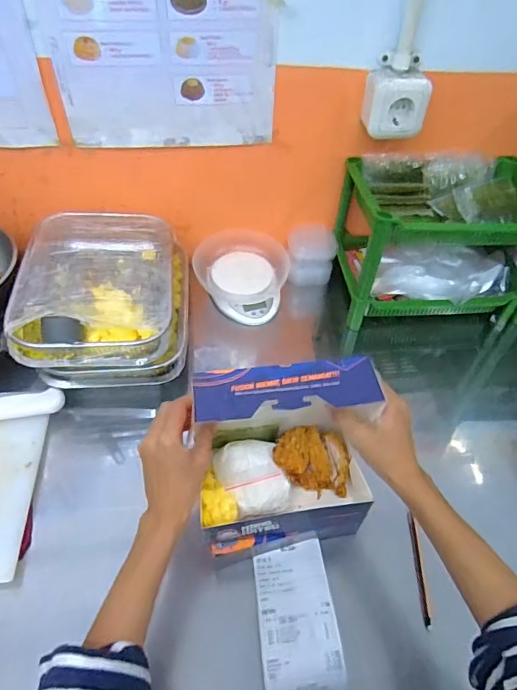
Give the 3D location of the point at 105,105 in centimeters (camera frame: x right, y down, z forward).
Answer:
(-21.3, -33.3, 64.8)

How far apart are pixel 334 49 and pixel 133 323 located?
0.46 metres

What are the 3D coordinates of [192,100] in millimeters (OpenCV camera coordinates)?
(-93, -344, 656)

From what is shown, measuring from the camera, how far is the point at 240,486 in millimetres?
481

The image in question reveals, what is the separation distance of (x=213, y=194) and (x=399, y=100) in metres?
0.34

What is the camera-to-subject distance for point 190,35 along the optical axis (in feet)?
1.96

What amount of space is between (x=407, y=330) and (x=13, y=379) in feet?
2.23

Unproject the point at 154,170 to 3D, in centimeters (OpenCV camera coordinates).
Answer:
(-17.6, -29.6, 78.9)

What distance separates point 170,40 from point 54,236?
320 mm

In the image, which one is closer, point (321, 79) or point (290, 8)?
point (290, 8)

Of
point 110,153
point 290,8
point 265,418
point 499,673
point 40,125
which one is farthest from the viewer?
point 110,153

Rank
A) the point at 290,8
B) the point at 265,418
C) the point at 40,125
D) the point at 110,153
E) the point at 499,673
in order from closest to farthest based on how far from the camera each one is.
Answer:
1. the point at 499,673
2. the point at 265,418
3. the point at 290,8
4. the point at 40,125
5. the point at 110,153

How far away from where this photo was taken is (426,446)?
4.235 feet

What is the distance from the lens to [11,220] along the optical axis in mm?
762

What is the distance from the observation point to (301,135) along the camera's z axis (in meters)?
0.76

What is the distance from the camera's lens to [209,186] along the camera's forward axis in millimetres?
815

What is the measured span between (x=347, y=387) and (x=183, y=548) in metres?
0.31

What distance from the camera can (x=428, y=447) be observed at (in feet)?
4.21

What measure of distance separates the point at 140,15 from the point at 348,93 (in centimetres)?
31.4

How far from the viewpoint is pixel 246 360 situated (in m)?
0.91

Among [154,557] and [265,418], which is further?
[265,418]

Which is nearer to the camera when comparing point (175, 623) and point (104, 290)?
point (175, 623)

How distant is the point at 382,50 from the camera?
2.079 ft
